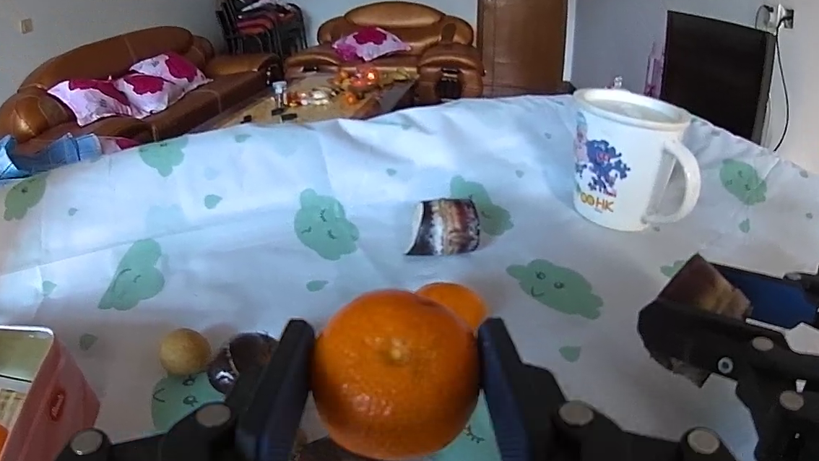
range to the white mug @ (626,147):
28.3 centimetres
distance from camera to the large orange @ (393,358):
9.8 centimetres
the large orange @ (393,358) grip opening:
4.1 centimetres
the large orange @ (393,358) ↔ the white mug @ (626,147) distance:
26.2 centimetres
